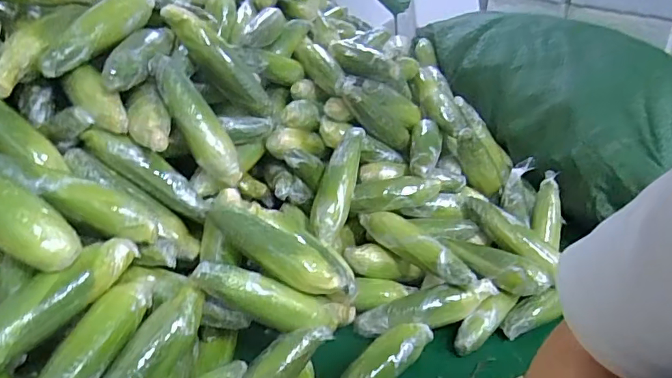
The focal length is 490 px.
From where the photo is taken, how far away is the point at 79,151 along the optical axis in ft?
2.414

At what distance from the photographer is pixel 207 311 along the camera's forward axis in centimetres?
68.8

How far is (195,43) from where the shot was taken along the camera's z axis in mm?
857

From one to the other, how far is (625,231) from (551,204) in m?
0.800

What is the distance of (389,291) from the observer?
2.914ft

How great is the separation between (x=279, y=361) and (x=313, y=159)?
0.393 metres

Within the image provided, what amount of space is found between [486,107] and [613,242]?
46.21 inches

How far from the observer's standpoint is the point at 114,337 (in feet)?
1.906

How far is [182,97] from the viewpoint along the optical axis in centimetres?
78.0

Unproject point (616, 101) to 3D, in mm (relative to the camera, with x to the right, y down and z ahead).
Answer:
(661, -207, 1146)

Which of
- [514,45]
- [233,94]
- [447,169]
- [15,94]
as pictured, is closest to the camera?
[15,94]

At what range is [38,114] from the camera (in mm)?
772

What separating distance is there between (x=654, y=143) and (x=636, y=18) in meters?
1.642

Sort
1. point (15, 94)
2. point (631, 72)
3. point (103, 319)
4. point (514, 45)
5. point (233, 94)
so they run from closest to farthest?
1. point (103, 319)
2. point (15, 94)
3. point (233, 94)
4. point (631, 72)
5. point (514, 45)

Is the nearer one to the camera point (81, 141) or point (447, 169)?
point (81, 141)

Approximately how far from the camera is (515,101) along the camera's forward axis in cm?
131.9

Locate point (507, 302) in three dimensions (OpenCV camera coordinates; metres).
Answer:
(0.309, 0.205, 0.878)

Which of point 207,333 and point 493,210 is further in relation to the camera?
point 493,210

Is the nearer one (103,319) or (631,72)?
(103,319)

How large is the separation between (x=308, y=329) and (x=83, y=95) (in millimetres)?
475

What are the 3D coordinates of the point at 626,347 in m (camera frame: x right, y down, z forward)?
(0.166, 0.090, 0.278)

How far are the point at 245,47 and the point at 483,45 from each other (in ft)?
2.817

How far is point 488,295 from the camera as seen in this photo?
862mm
